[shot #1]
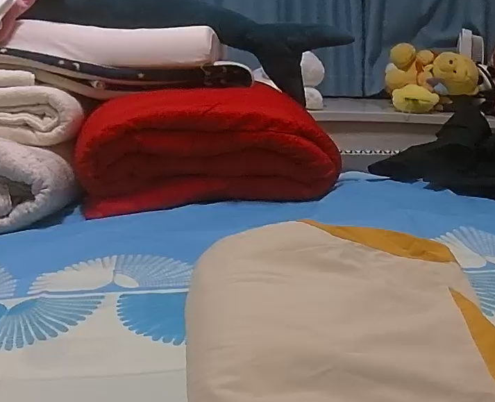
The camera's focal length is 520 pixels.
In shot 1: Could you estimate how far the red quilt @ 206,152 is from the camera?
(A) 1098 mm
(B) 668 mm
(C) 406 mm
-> (A)
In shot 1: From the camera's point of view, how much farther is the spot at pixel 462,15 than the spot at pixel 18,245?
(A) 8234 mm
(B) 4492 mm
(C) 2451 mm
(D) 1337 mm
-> (D)
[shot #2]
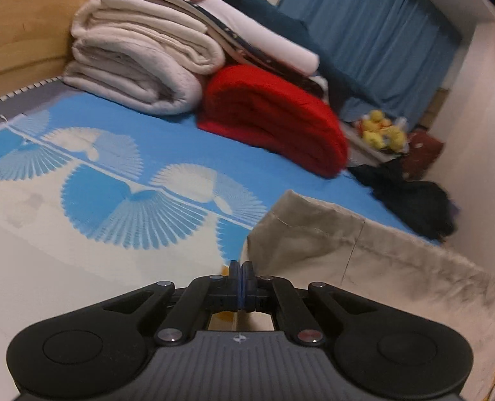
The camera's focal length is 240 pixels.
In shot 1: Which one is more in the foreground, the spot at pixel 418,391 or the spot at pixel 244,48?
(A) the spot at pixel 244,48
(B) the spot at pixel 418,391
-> (B)
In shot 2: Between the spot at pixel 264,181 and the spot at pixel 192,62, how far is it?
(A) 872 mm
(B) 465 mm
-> (B)
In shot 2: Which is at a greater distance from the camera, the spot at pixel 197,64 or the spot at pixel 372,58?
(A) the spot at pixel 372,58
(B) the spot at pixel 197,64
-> (A)
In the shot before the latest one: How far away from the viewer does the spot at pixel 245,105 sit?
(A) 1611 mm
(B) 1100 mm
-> (B)
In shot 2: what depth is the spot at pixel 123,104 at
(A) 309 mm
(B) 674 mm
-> (B)
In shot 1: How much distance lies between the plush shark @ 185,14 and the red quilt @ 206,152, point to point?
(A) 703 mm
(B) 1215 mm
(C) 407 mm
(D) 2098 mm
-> (C)
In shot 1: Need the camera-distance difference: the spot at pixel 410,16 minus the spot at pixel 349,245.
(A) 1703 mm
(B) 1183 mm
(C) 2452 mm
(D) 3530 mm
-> (A)
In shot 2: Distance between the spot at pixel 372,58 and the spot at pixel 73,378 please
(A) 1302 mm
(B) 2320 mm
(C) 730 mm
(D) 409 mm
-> (B)
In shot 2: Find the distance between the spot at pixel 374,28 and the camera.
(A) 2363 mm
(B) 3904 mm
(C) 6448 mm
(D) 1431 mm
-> (D)
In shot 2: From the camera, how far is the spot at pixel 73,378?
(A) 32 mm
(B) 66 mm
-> (A)
